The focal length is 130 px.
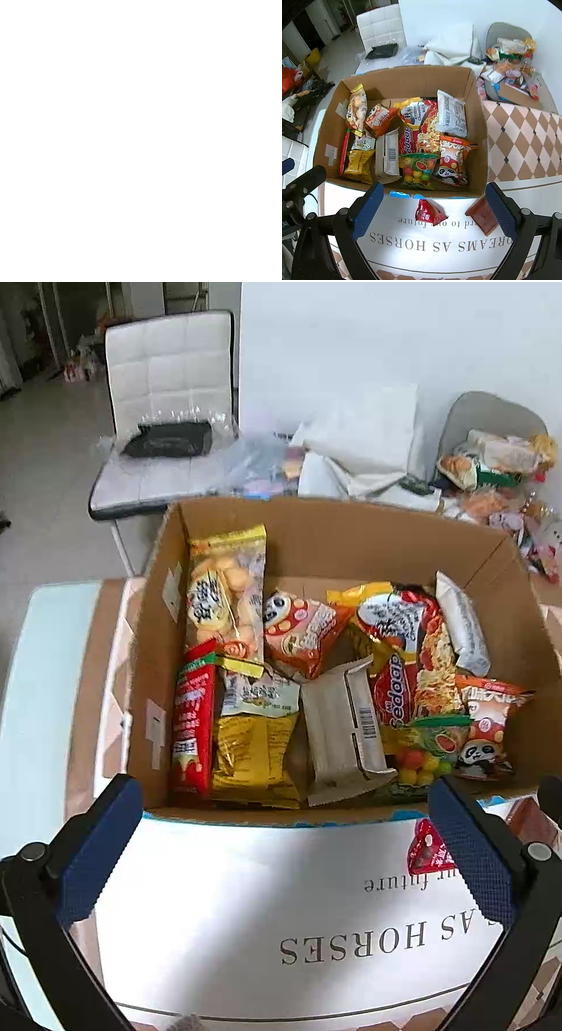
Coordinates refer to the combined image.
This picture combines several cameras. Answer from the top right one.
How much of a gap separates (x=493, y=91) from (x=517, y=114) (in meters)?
0.438

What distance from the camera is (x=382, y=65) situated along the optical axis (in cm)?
83.0

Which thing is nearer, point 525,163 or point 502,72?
point 525,163

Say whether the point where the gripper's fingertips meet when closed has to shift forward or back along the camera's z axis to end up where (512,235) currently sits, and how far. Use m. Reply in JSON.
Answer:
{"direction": "back", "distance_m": 0.077}

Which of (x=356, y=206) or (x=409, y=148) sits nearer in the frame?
(x=356, y=206)

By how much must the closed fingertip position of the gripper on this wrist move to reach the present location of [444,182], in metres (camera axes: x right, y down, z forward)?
(0.031, 0.041, 0.123)

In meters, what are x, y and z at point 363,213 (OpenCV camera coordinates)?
(-0.040, 0.048, 0.073)

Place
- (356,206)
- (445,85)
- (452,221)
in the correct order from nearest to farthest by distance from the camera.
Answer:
(356,206)
(452,221)
(445,85)

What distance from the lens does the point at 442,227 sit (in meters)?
0.238

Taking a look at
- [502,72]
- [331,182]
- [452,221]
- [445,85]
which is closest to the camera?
[331,182]

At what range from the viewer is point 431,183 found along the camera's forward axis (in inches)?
10.38

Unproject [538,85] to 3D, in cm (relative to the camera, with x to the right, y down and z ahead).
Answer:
(76.1, -38.3, 57.9)

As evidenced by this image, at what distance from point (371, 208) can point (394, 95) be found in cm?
30.5

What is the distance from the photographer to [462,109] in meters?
0.288

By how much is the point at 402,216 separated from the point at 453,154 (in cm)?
17.5

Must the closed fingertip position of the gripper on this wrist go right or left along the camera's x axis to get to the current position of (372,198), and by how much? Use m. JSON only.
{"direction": "left", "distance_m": 0.050}

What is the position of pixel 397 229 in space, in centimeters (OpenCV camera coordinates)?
(-6.0, 19.8, 24.5)

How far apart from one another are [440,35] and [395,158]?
836mm

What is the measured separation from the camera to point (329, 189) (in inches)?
11.48

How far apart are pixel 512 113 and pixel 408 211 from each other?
368mm

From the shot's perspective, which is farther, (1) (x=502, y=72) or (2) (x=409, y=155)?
(1) (x=502, y=72)

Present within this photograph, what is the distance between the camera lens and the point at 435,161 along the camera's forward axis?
23.3 cm

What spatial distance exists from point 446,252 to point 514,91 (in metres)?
0.842

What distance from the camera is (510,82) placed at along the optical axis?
2.086 ft

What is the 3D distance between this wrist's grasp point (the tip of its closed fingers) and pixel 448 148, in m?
0.115

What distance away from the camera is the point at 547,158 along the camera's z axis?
250 mm

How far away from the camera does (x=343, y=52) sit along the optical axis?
1836mm
